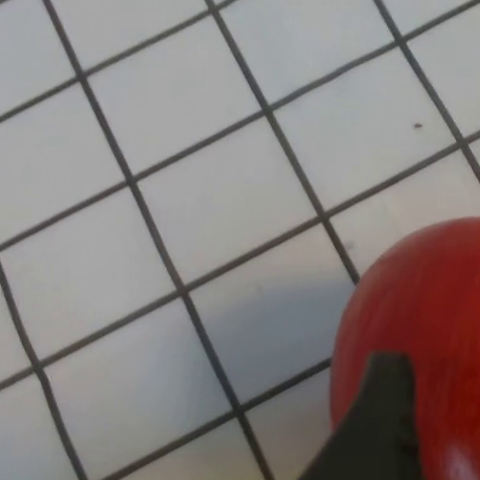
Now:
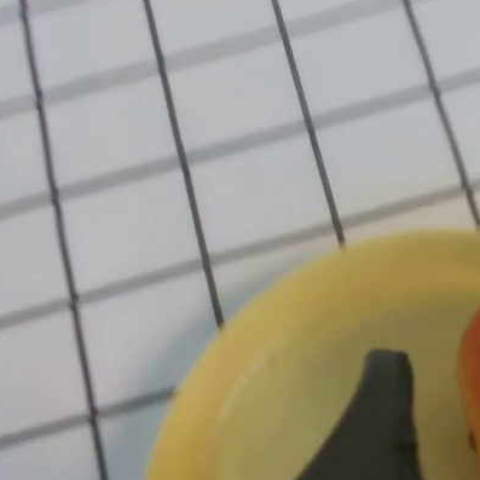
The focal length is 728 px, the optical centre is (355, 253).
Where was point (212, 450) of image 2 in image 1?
out of view
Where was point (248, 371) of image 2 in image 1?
out of view
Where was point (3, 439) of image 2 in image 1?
out of view
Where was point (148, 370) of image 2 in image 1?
out of view
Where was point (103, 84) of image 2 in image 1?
out of view
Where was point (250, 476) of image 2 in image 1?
out of view
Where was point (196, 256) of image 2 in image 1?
out of view
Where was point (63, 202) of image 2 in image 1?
out of view
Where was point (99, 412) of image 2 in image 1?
out of view
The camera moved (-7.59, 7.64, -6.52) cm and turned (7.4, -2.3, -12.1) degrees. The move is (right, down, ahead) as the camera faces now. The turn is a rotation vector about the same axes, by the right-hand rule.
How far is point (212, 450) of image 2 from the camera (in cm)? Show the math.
In image 1: out of view, so can't triangulate
Depth by eye ≈ 24.7 cm
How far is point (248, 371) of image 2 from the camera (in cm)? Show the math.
In image 1: out of view, so can't triangulate
Depth by eye ≈ 25.3 cm
